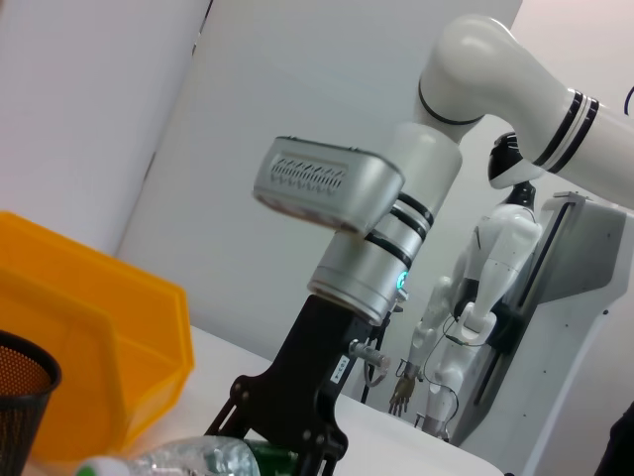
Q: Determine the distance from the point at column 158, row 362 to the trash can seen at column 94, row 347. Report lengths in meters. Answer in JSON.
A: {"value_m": 0.13}
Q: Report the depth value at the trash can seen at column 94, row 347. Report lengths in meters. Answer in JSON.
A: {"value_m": 0.40}
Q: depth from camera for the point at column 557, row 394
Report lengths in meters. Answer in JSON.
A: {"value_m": 2.00}
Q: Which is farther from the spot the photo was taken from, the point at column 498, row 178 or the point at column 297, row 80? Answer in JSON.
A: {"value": "point at column 498, row 178"}
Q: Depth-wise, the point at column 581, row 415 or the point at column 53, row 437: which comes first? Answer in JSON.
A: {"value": "point at column 53, row 437"}
